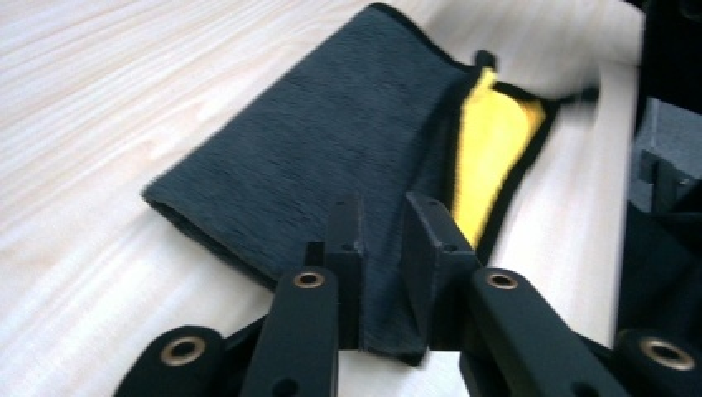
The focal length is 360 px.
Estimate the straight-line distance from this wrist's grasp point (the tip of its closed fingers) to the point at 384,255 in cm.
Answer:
5.7

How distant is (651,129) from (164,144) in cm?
194.3

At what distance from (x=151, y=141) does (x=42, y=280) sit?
8.4 cm

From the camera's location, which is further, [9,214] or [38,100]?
[38,100]

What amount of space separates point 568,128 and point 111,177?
0.971 ft

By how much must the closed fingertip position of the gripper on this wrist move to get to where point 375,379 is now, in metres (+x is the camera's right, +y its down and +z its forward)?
(0.000, 0.068, 0.035)

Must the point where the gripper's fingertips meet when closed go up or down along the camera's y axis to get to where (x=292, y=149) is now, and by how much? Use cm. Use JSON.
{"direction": "up", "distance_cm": 3.3}

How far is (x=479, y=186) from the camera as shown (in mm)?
188

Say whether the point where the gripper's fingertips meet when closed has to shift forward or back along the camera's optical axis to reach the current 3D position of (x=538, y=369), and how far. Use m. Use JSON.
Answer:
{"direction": "back", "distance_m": 0.065}

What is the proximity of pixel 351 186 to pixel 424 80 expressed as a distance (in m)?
0.098

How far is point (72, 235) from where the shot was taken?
162 millimetres

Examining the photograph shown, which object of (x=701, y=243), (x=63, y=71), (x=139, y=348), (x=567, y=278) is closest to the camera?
(x=139, y=348)

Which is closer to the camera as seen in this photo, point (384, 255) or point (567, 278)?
point (384, 255)

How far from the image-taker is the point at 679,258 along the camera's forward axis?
301 millimetres

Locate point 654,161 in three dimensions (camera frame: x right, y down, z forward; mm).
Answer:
(1204, -149, 1413)

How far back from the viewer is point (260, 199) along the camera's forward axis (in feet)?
0.546

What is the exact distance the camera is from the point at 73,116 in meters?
0.198

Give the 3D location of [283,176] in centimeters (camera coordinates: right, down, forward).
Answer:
(-3.3, -1.1, 17.6)

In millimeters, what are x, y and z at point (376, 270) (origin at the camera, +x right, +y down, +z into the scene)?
(11, 32, 161)

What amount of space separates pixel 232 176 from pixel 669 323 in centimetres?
32.7

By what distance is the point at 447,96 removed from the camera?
23.3 centimetres

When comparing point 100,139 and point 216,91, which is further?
point 216,91

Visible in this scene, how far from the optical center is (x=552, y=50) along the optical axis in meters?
0.323

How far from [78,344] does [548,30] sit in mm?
421

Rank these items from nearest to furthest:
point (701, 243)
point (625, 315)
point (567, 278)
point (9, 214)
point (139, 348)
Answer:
point (139, 348), point (9, 214), point (567, 278), point (625, 315), point (701, 243)

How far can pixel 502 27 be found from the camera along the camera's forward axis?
0.333 meters

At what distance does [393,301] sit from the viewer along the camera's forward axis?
0.150 metres
